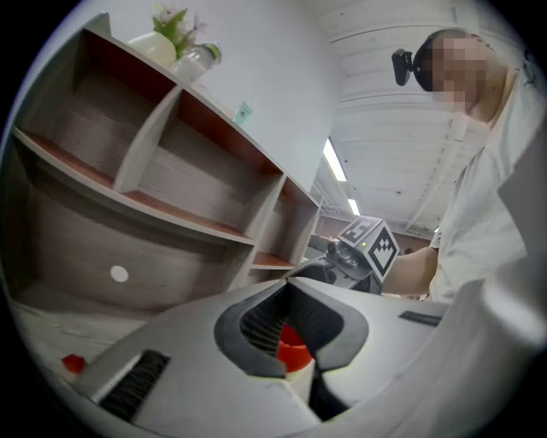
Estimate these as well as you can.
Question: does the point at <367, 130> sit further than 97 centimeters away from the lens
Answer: Yes

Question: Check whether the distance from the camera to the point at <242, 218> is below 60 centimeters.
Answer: Yes

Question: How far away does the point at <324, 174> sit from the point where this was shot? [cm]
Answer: 310.4 centimeters

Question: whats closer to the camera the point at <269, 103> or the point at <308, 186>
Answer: The point at <269, 103>

